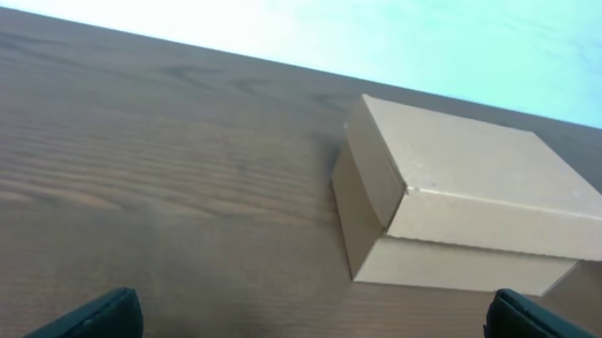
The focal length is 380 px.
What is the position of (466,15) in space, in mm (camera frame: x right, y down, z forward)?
(271, -252, 609)

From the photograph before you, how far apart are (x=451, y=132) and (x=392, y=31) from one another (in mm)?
348

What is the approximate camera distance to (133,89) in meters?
0.436

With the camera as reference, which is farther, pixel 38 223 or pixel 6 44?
pixel 6 44

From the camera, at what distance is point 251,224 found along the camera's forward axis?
1.053 ft

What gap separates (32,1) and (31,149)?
320 mm

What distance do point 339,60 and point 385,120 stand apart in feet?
1.153

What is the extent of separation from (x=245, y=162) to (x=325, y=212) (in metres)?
0.098

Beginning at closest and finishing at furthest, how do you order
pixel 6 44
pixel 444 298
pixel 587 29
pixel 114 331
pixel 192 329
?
pixel 114 331, pixel 192 329, pixel 444 298, pixel 6 44, pixel 587 29

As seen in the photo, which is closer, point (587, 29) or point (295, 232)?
point (295, 232)

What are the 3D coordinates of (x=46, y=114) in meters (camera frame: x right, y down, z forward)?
(-0.243, -0.052, 0.364)

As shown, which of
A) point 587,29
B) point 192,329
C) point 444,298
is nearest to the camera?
point 192,329

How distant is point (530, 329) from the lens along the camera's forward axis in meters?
0.074

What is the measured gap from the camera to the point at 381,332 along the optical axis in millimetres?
270

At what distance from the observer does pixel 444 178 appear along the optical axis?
0.256 meters

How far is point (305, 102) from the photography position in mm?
521

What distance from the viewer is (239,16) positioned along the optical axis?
1.857 feet

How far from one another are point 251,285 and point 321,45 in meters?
0.445

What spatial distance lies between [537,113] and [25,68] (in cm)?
84.9

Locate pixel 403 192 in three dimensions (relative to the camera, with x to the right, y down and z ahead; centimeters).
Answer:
(6.6, 1.5, 23.8)

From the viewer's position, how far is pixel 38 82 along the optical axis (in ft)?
1.317

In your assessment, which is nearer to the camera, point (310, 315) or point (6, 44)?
point (310, 315)

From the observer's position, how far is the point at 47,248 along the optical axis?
25.7 cm
